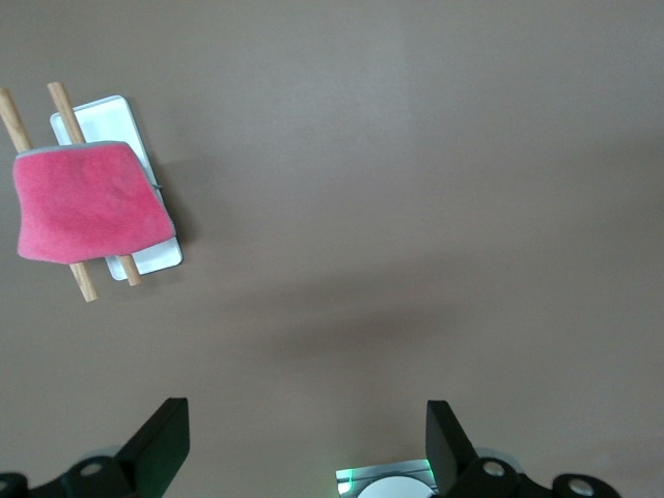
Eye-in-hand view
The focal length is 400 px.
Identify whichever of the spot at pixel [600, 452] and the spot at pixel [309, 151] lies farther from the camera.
The spot at pixel [600, 452]
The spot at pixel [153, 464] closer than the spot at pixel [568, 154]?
Yes
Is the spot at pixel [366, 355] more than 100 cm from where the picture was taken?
No
